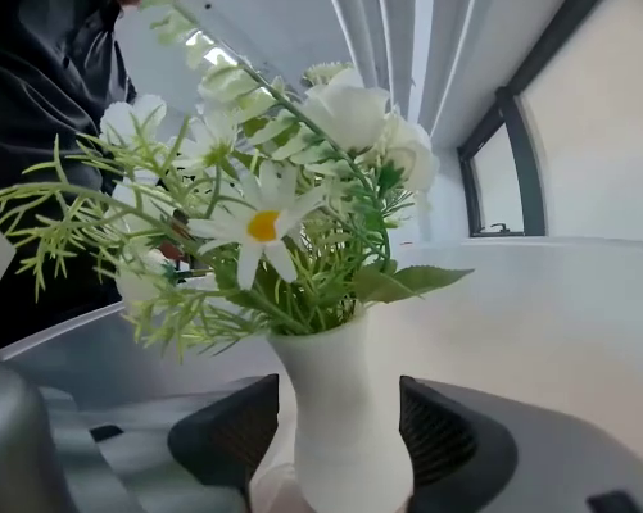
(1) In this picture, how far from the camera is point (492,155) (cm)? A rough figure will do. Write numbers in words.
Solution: One hundred four centimetres.
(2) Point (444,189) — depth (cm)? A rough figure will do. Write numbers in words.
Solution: One hundred sixty-one centimetres.
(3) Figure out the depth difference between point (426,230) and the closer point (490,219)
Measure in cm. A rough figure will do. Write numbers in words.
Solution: Ninety centimetres.
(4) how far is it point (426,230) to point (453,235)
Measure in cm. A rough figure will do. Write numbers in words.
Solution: Fifty-seven centimetres.
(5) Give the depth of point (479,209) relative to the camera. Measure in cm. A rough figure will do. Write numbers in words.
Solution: One hundred forty-two centimetres.
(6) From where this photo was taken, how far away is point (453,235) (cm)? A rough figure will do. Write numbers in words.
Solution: One hundred sixty-one centimetres.
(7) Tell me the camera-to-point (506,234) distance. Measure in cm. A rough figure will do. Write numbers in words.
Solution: One hundred four centimetres.
